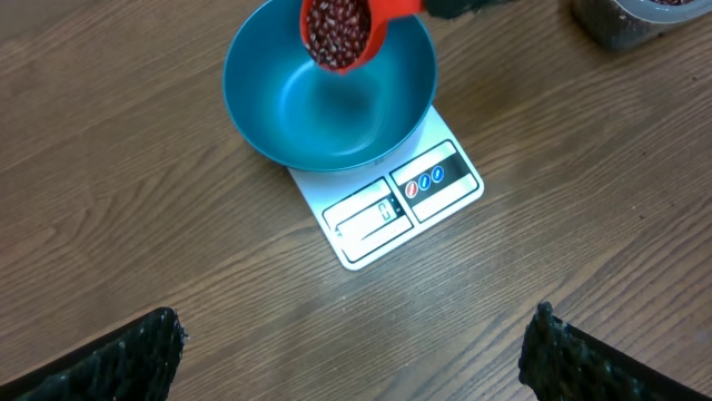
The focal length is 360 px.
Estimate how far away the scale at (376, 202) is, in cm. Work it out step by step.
Actual span: about 15.1 cm
Edge pixels: (318, 223), (457, 143)
Apparent span = sqrt((457 - 318)^2 + (223 - 143)^2) = 160 px
Distance = focal length * actual span / apparent span = 360 * 15.1 / 160 = 34.0 cm
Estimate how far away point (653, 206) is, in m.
0.34
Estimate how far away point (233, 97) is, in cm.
28.4
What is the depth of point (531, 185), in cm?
35.1
